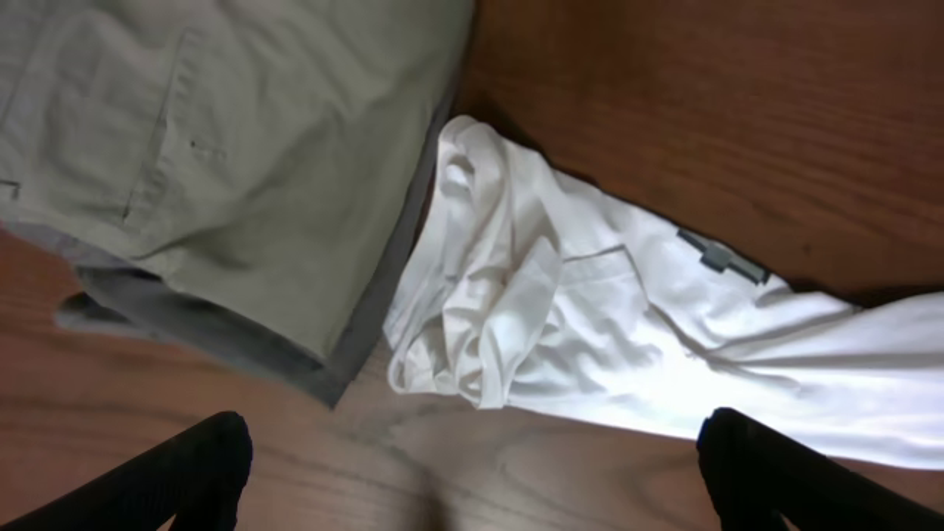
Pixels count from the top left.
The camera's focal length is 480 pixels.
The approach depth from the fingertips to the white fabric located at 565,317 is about 0.241 meters.
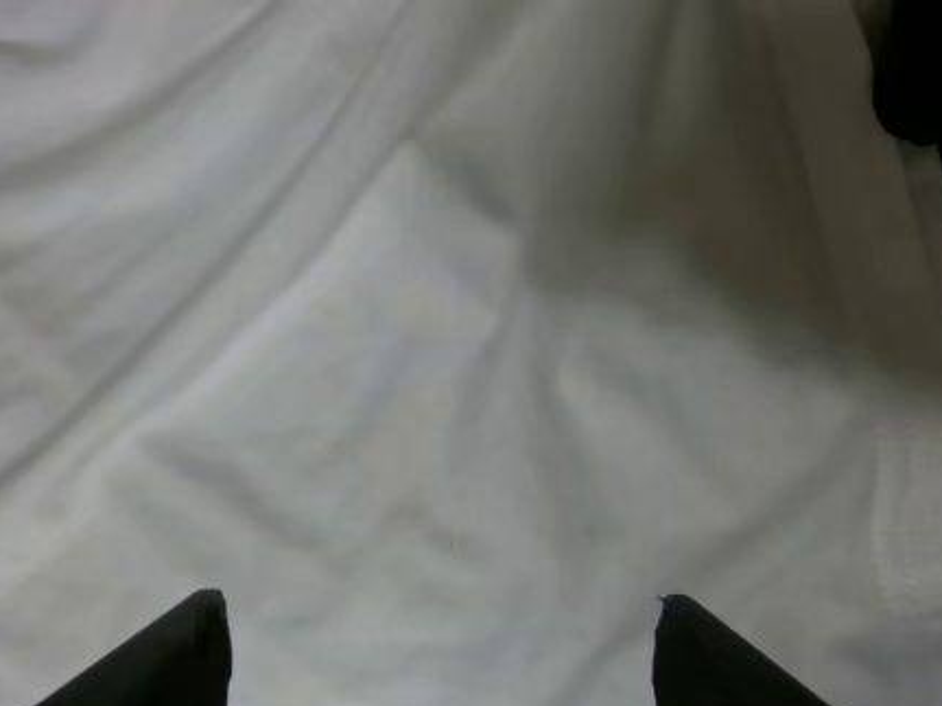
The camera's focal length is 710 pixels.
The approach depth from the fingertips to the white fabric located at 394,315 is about 0.128 meters.
